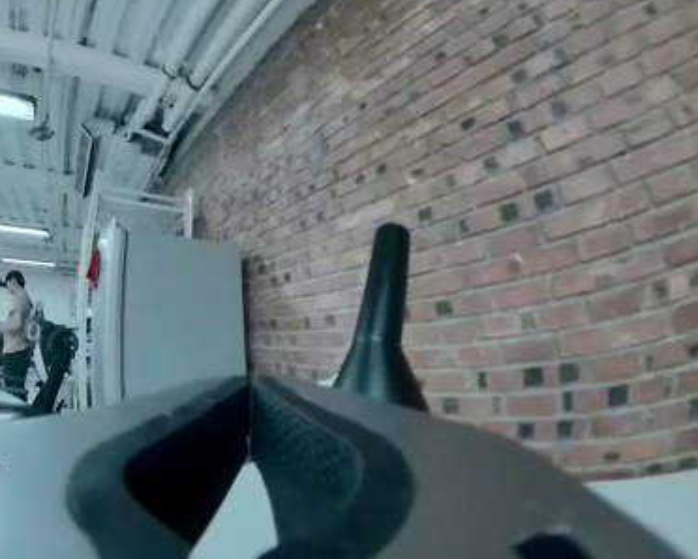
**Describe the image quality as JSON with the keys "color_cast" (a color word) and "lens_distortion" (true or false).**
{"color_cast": "teal", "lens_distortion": true}

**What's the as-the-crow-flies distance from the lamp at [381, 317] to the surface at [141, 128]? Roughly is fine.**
203 centimetres.

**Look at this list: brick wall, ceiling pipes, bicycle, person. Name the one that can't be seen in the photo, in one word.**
Bicycle

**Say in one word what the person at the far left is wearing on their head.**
Cap

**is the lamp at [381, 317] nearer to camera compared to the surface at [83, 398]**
Yes.

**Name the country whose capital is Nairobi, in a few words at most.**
Kenya

